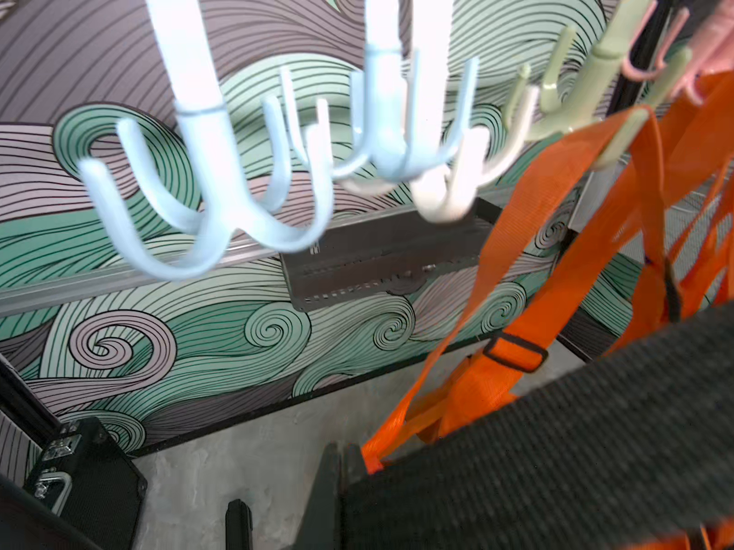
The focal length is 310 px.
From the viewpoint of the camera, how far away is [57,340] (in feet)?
1.574

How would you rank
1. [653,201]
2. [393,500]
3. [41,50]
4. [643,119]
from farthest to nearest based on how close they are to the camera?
1. [41,50]
2. [653,201]
3. [643,119]
4. [393,500]

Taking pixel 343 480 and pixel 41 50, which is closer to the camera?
pixel 343 480

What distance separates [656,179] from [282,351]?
25.62 inches

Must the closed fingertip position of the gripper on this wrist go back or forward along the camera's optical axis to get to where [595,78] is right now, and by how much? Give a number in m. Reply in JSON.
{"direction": "forward", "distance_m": 0.076}

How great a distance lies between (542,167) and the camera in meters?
0.186

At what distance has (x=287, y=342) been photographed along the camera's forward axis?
26.70 inches

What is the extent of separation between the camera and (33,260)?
16.33 inches

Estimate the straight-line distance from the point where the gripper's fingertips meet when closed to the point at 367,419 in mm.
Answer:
640

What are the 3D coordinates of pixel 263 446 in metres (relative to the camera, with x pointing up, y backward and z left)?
(-0.340, -0.630, 0.222)

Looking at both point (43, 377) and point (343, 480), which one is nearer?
point (343, 480)

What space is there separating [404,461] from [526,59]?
0.696 meters

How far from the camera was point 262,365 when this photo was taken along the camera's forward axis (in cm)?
67.9

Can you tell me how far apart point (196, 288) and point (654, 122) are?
0.593 m

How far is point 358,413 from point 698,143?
25.72 inches

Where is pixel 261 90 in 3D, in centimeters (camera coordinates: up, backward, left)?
(24.9, -44.0, 15.5)

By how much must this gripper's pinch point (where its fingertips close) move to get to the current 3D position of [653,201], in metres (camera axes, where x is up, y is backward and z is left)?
(0.087, -0.077, -0.153)

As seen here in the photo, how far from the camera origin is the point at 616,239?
0.231 metres

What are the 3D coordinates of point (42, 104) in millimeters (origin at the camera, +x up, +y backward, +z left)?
(197, -349, 399)

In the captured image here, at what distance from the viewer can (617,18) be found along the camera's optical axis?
15.6 cm

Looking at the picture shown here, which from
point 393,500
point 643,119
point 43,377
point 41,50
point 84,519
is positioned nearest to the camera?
point 393,500

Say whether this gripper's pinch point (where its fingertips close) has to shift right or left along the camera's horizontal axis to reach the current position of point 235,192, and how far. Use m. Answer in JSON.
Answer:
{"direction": "left", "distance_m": 0.036}

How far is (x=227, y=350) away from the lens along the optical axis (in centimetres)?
62.5

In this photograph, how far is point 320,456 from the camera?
0.615 m

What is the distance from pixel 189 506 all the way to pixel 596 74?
764 mm

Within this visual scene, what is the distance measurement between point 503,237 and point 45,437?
0.806 metres

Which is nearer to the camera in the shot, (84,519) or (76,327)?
(84,519)
